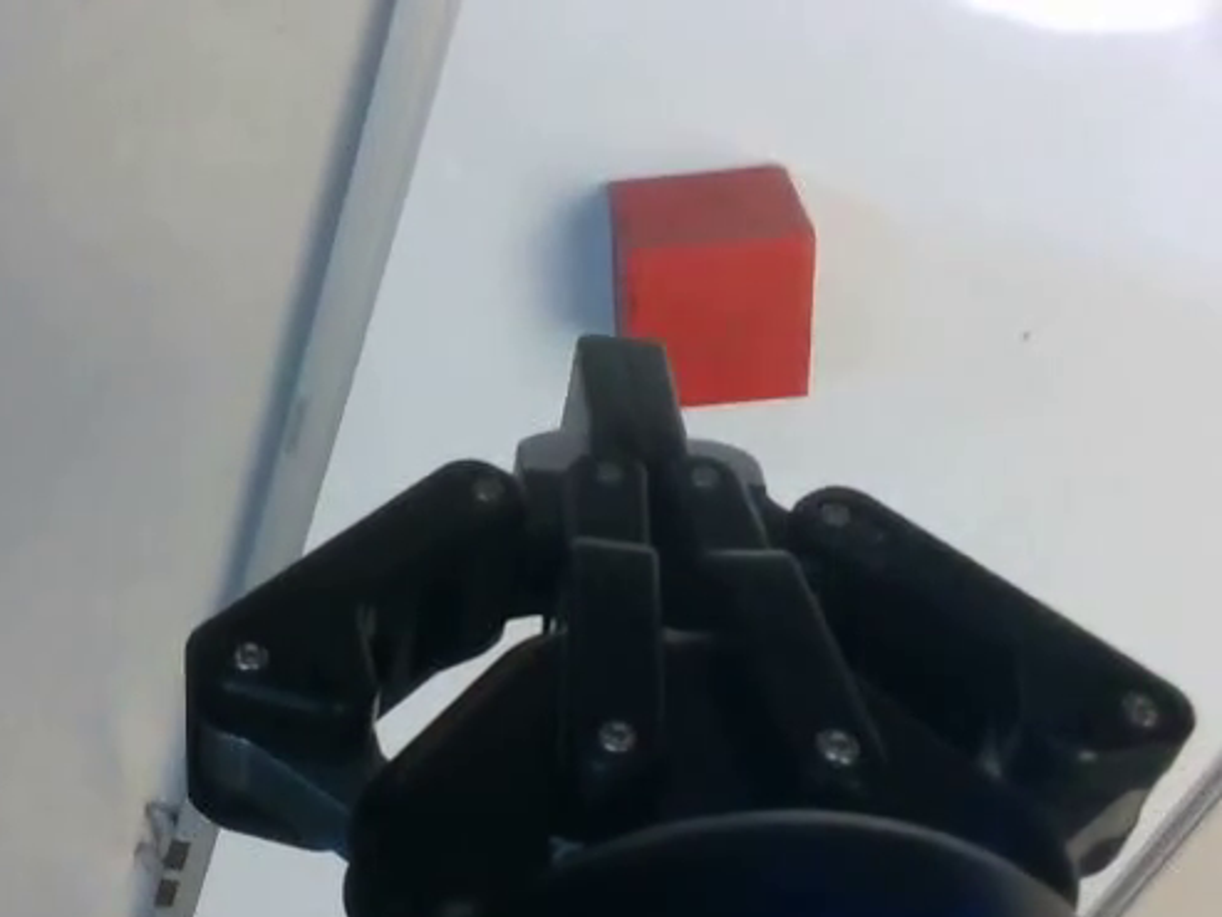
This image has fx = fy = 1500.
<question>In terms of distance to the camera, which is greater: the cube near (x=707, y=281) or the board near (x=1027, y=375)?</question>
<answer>the board</answer>
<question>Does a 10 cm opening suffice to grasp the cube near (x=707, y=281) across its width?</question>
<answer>yes</answer>
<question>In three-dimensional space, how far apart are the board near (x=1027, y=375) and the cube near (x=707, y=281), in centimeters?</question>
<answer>about 14 cm</answer>
